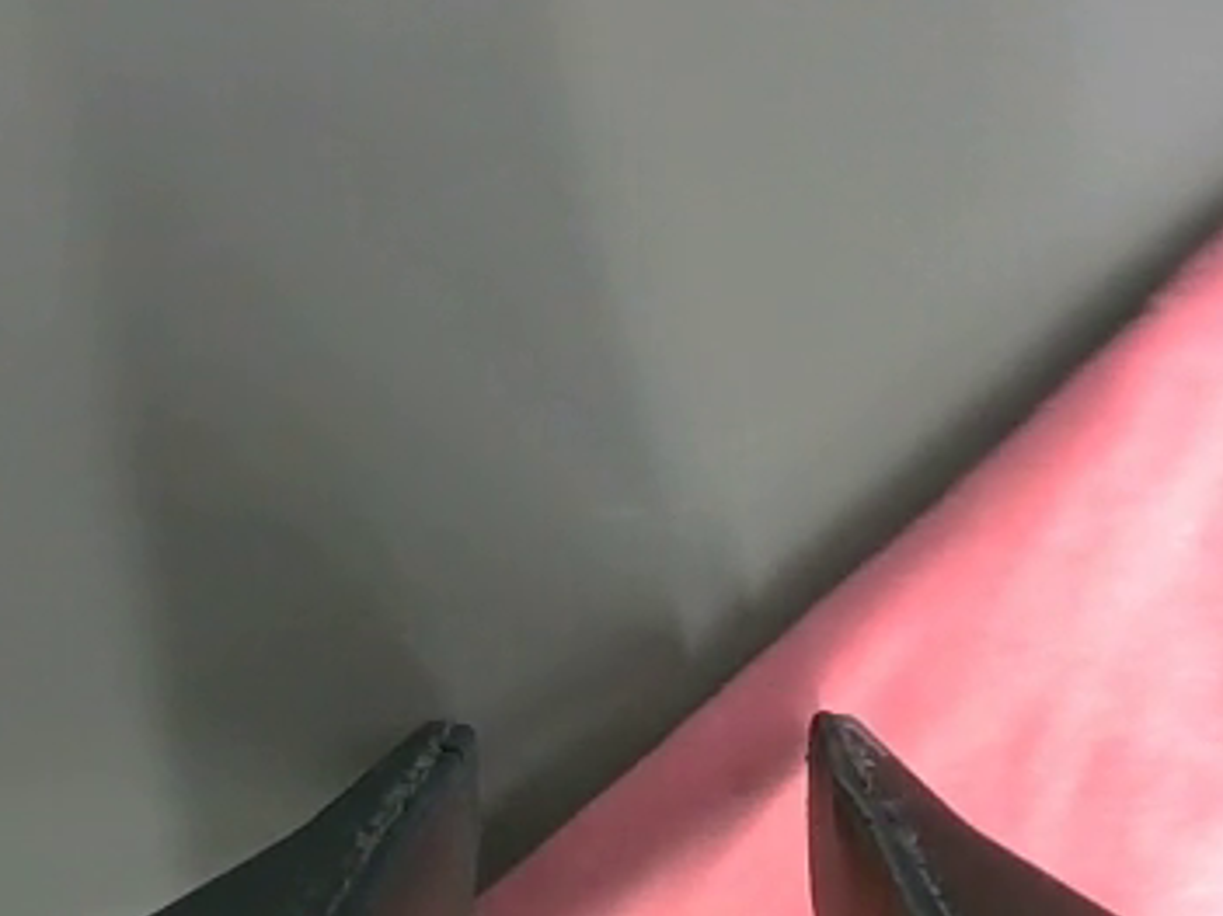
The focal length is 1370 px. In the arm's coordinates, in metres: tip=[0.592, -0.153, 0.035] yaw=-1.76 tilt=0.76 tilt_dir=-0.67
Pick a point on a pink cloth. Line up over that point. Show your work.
Pink cloth: at (1186, 646)
Spot straight below the gripper: (609, 731)
Offset right in the image: about 0.084 m
Offset up in the image: about 0.001 m
Image right, in the arm's axes = (cos(yaw), sin(yaw)) = (cos(-1.76), sin(-1.76)) = (-0.188, -0.982)
Image up, in the arm's axes = (-sin(yaw), cos(yaw)) = (0.982, -0.188)
Move = offset right * image right + offset up * image up = 0.084 * (-0.188, -0.982) + 0.001 * (0.982, -0.188) = (-0.015, -0.083) m
Goal = tip + move = (0.592, -0.153) + (-0.015, -0.083) = (0.577, -0.236) m
Distance to move = sqrt((-0.015)^2 + (-0.083)^2) = 0.084 m
Lined up already (within 0.02 m)? 0.084 >= 0.02, so no
